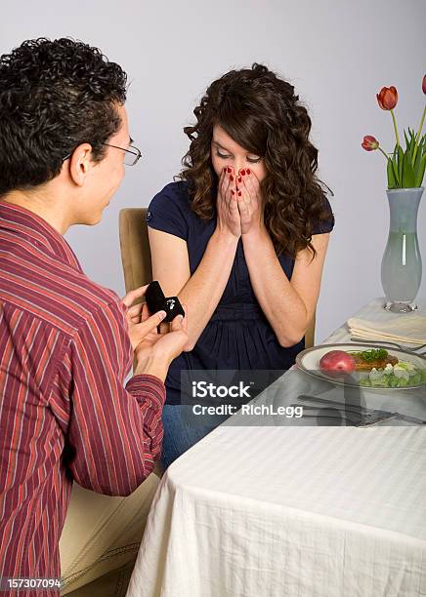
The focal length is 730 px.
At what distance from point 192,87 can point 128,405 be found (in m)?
2.27

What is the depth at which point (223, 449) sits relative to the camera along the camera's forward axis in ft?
3.21

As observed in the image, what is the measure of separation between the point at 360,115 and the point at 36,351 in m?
2.90

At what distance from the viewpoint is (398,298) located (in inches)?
71.7

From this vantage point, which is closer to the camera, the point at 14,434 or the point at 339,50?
the point at 14,434

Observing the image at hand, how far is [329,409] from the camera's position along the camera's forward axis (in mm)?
1110

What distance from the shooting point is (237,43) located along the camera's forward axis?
10.2 feet

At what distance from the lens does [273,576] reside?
0.83m

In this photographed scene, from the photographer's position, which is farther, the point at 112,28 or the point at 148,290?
the point at 112,28

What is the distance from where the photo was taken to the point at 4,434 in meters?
0.89

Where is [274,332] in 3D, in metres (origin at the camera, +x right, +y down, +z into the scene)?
(0.15, 0.08, 1.83)

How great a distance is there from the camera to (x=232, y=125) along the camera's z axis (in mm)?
1719

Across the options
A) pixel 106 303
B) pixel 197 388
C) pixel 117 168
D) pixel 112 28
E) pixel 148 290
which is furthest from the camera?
pixel 112 28

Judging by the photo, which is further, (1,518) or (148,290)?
(148,290)

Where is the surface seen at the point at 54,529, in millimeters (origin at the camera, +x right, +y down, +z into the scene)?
(-212, 309, 976)

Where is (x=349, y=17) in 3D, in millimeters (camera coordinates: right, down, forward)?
(626, -1294, 3355)

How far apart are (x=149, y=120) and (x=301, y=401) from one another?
1.96 metres

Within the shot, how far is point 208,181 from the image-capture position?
181 centimetres

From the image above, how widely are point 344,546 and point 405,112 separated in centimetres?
307

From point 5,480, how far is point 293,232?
108 cm

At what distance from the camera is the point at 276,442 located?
101cm

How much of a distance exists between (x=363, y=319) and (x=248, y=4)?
6.33 feet

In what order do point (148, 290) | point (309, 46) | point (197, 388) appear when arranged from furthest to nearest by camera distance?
point (309, 46), point (197, 388), point (148, 290)
